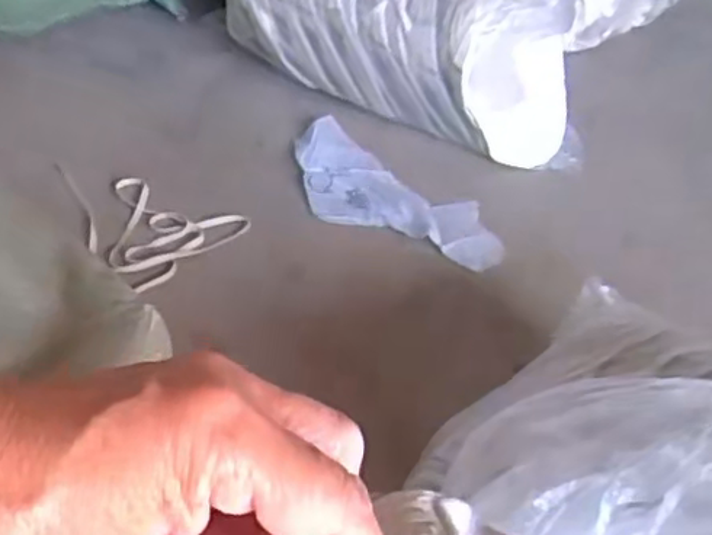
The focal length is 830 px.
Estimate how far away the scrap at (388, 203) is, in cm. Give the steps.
Edges: (294, 142), (498, 264)
True size ≈ 26.8 cm
Size in pixels = √((498 − 294)² + (264 − 142)²) = 238 px
Distance from the camera = focal length × true size ÷ size in pixels = 830 × 26.8 ÷ 238 = 93.5 cm
